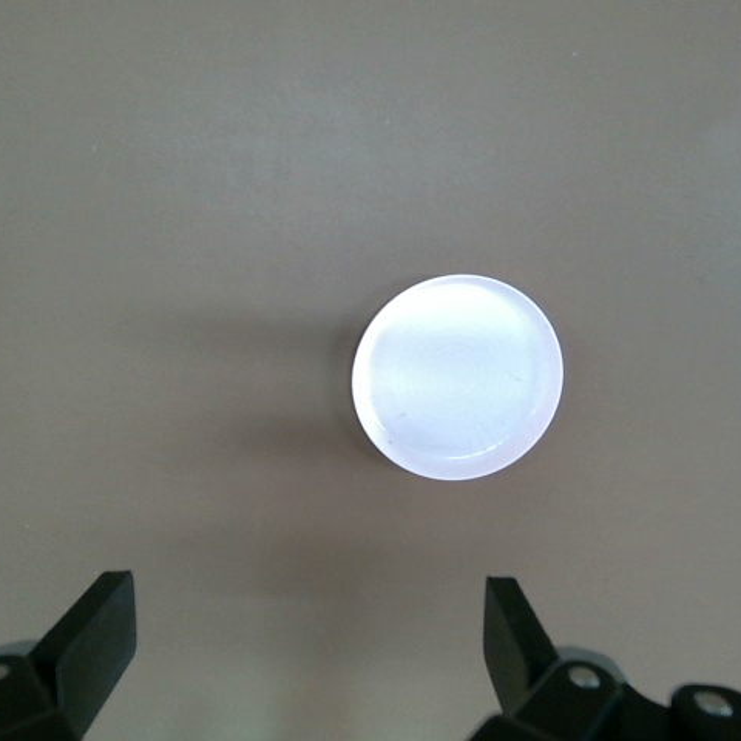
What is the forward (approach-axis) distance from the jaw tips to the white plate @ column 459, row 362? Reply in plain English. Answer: The forward offset of the white plate @ column 459, row 362 from the gripper's fingertips along the approach axis is 37.4 centimetres.
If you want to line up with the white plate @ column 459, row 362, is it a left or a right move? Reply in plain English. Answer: In the photo, the white plate @ column 459, row 362 is found to the right of the gripper.
